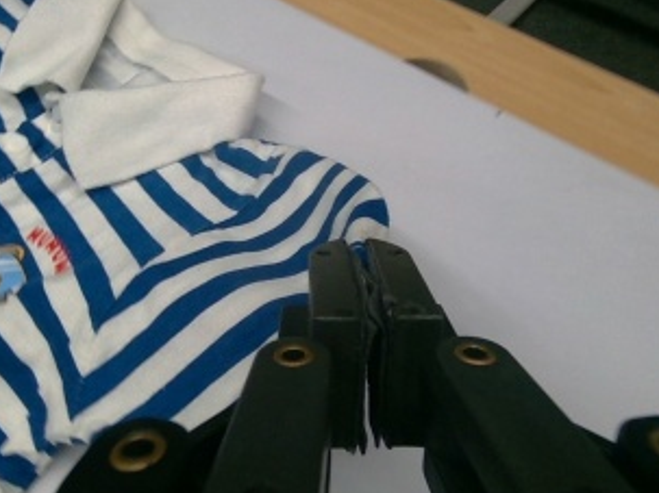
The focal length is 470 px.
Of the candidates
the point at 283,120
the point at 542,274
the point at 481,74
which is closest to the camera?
the point at 542,274

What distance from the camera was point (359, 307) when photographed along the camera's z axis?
80mm

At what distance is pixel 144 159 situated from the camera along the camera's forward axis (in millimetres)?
200

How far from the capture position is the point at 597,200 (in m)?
0.22

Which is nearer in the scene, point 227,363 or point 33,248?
point 227,363

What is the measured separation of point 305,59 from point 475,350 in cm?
21.9

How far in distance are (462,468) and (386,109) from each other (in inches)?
7.96

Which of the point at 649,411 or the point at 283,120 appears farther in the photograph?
the point at 283,120

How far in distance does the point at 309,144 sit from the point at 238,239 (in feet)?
0.22

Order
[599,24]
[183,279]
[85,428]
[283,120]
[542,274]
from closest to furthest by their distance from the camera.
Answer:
[85,428]
[183,279]
[542,274]
[283,120]
[599,24]

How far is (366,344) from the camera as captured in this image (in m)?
0.08

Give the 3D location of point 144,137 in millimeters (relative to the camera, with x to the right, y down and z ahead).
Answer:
(-79, -47, 199)

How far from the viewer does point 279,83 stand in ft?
0.80

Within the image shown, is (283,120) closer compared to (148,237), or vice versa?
(148,237)

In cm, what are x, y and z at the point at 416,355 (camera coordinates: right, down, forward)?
(1.4, 1.8, 7.7)

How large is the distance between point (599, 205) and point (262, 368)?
0.672ft

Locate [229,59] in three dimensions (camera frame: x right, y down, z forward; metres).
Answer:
(-0.053, -0.100, 0.250)

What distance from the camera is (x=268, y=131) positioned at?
22.6 cm

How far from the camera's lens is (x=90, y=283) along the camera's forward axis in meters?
0.17

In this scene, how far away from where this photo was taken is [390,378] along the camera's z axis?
0.255ft

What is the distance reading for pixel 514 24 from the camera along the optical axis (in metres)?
1.39

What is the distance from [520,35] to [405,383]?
30.7cm

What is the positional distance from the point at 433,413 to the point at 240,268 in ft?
0.37
